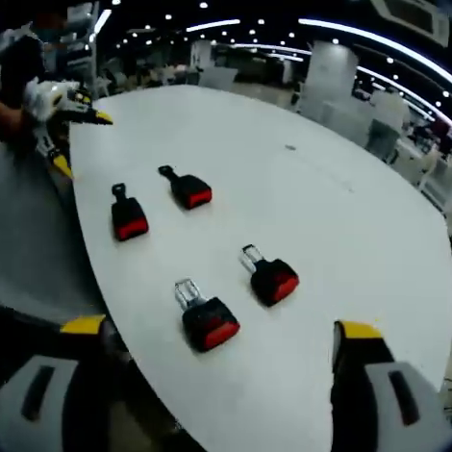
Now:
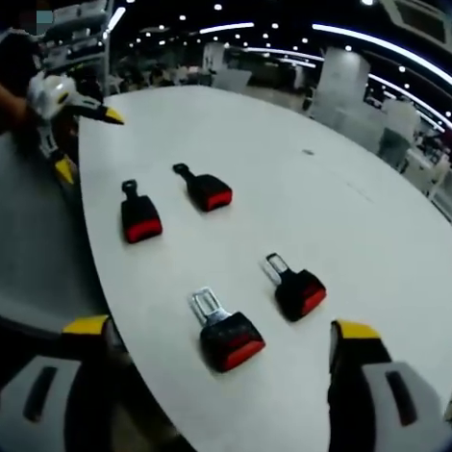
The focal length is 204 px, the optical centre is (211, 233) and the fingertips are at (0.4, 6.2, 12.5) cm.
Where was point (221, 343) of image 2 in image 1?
[200, 325]
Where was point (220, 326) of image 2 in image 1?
[199, 310]
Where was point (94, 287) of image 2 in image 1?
[90, 282]
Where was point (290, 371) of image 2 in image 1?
[266, 352]
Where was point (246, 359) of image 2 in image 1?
[224, 340]
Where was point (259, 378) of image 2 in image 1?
[236, 357]
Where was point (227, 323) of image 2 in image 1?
[205, 307]
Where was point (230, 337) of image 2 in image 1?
[208, 319]
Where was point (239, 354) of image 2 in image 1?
[217, 335]
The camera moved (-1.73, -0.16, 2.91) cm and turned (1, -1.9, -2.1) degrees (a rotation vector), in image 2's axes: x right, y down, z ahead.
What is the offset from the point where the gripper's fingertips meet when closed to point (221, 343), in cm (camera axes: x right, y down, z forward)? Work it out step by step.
Match in image 1: (200, 325)
Lens distortion: too large to triangulate
Depth by eye: about 16.0 cm
Right of the camera: about 0.9 cm
Down from the camera: about 9.7 cm
Offset = (right, down, depth) - fingertips = (0.9, 9.7, 16.0) - (0.4, 6.2, 12.5) = (0.5, 3.5, 3.5) cm
Between the fingers? no
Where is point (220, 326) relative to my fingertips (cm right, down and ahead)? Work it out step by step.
Match in image 1: (199, 310)
Lens distortion: too large to triangulate
Depth by eye: about 17.4 cm
Right of the camera: about 0.9 cm
Down from the camera: about 8.6 cm
Offset = (right, down, depth) - fingertips = (0.9, 8.6, 17.4) - (0.4, 6.2, 12.5) = (0.5, 2.4, 4.9) cm
Between the fingers? no
